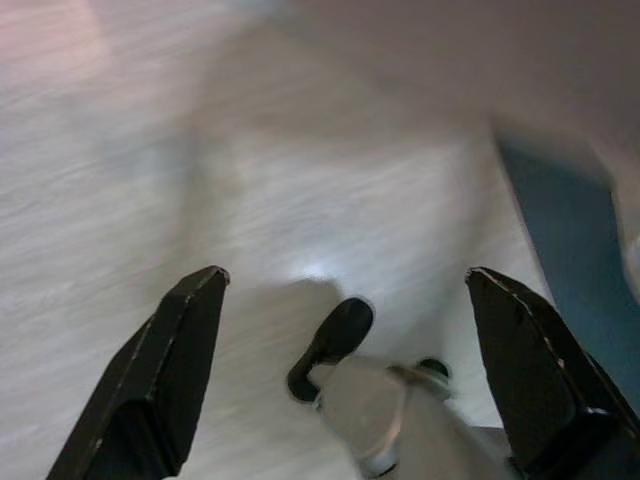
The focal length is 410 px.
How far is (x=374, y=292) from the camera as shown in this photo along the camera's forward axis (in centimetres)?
62.0

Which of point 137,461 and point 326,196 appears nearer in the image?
point 137,461

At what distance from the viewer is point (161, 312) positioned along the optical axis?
0.081 m

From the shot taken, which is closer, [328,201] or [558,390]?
[558,390]

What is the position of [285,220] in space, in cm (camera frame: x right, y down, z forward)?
(-5.7, -2.8, 61.0)

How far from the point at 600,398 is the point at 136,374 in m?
0.078

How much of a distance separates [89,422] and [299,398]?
0.562 m

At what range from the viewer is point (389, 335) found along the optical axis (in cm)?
62.1

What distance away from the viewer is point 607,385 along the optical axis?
2.72 inches

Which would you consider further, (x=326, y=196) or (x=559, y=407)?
(x=326, y=196)

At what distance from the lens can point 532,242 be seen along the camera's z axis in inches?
26.38

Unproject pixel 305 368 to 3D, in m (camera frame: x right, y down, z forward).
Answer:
(-0.026, 0.184, 0.579)

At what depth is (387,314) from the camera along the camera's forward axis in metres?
0.622

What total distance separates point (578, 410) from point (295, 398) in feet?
1.900

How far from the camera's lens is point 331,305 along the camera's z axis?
0.613 m

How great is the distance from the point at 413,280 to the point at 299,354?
0.206 meters

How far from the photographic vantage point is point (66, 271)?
57.0cm

